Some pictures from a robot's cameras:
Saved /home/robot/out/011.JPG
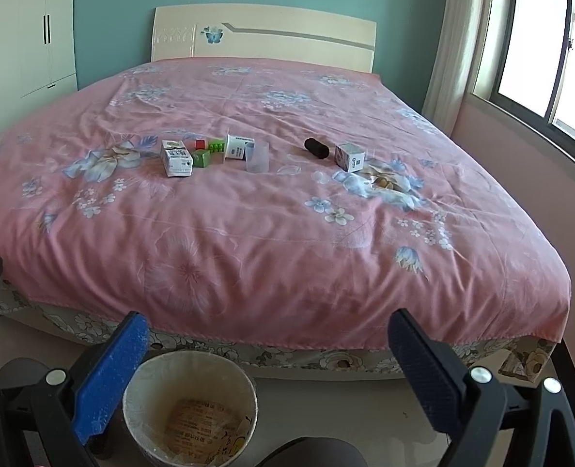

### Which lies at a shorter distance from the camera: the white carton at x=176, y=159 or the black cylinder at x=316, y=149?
the white carton

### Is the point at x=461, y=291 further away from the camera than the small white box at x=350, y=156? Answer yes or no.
no

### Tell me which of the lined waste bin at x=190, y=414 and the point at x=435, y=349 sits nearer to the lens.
the point at x=435, y=349

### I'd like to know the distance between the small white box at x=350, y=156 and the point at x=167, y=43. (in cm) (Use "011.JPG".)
~217.3 cm

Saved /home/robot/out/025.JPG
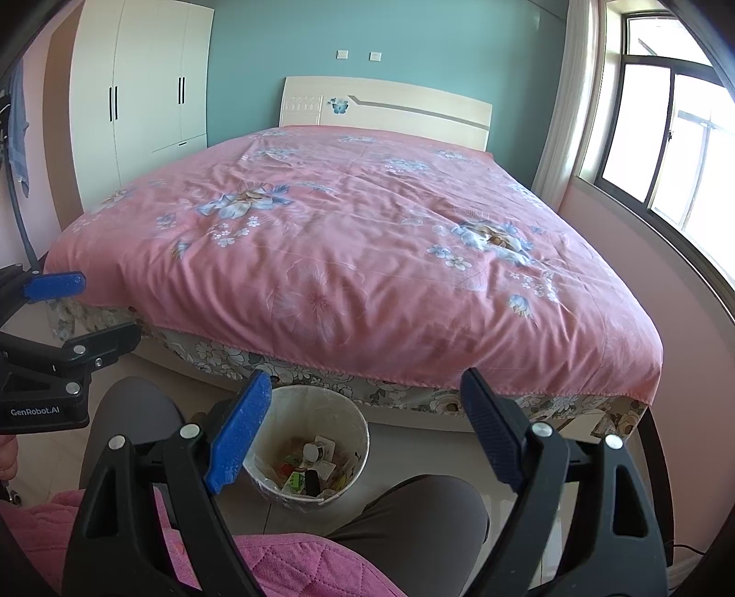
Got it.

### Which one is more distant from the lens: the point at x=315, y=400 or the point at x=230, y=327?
the point at x=315, y=400

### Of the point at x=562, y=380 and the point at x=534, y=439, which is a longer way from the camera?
the point at x=562, y=380

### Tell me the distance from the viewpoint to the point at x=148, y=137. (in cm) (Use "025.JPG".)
~147.6 cm

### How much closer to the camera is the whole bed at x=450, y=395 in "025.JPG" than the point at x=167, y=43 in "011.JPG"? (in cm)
140.0 cm

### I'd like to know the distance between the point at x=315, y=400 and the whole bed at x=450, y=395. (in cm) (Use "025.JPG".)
~27.9 cm

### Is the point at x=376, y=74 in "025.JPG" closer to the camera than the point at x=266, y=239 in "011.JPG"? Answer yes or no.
no

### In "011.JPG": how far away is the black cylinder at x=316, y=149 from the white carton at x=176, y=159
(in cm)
~32.2 cm

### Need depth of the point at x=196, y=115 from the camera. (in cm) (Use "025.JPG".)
~193.7 cm

